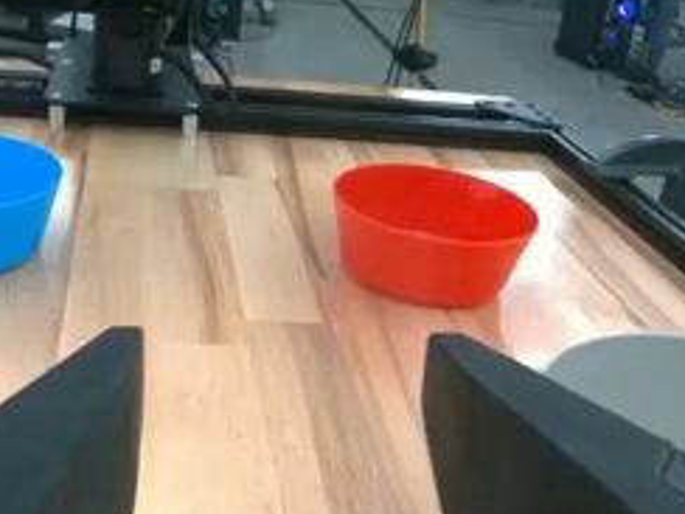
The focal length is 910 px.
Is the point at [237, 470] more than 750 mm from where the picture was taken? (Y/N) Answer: N
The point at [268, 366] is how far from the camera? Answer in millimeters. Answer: Close to 442 mm.
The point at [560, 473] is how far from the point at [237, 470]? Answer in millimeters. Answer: 309 mm
